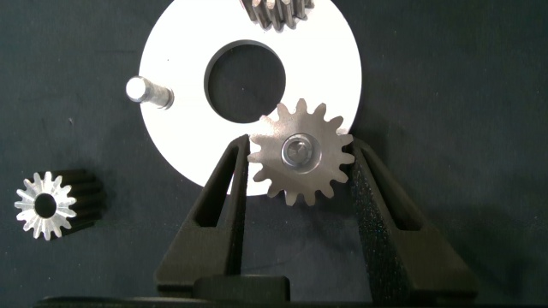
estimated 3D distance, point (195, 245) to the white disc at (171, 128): 11.8cm
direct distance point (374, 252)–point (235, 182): 5.0cm
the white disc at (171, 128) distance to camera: 17.3cm
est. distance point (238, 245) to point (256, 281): 2.1cm
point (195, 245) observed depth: 7.1cm
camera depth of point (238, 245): 8.1cm
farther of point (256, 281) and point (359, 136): point (359, 136)
